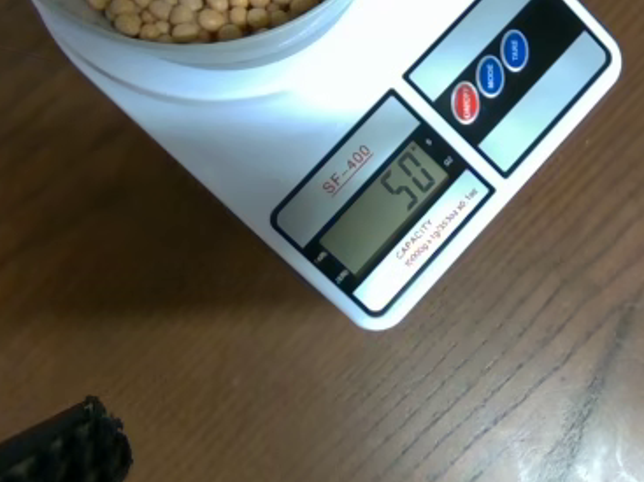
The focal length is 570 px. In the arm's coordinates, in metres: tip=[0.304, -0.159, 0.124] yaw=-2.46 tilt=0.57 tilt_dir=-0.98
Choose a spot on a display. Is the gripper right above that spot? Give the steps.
Display: pixel (413, 179)
Going straight down, the gripper lands at: (375, 365)
Gap right in the picture: about 0.013 m
Gap up in the picture: about 0.071 m
Picture right, in the arm's axes = (cos(yaw), sin(yaw)) = (cos(-2.46), sin(-2.46)) = (-0.777, -0.630)
Picture up, in the arm's axes = (-sin(yaw), cos(yaw)) = (0.630, -0.777)
Move = gap right * picture right + gap up * picture up = 0.013 * (-0.777, -0.630) + 0.071 * (0.630, -0.777) = (0.035, -0.063) m
Target = tip + move = (0.304, -0.159) + (0.035, -0.063) = (0.339, -0.222) m
Distance to move = sqrt(0.035^2 + (-0.063)^2) = 0.072 m
Lined up (within 0.02 m)? 0.072 >= 0.02, so no
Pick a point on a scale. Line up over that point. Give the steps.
Scale: pixel (369, 142)
Going straight down, the gripper lands at: (375, 365)
Gap right in the picture: about -0.004 m
Gap up in the picture: about 0.084 m
Picture right, in the arm's axes = (cos(yaw), sin(yaw)) = (cos(-2.46), sin(-2.46)) = (-0.777, -0.630)
Picture up, in the arm's axes = (-sin(yaw), cos(yaw)) = (0.630, -0.777)
Move = gap right * picture right + gap up * picture up = -0.004 * (-0.777, -0.630) + 0.084 * (0.630, -0.777) = (0.056, -0.063) m
Target = tip + move = (0.304, -0.159) + (0.056, -0.063) = (0.360, -0.222) m
Distance to move = sqrt(0.056^2 + (-0.063)^2) = 0.084 m
Lined up to begin with (within 0.02 m)? 0.084 >= 0.02, so no
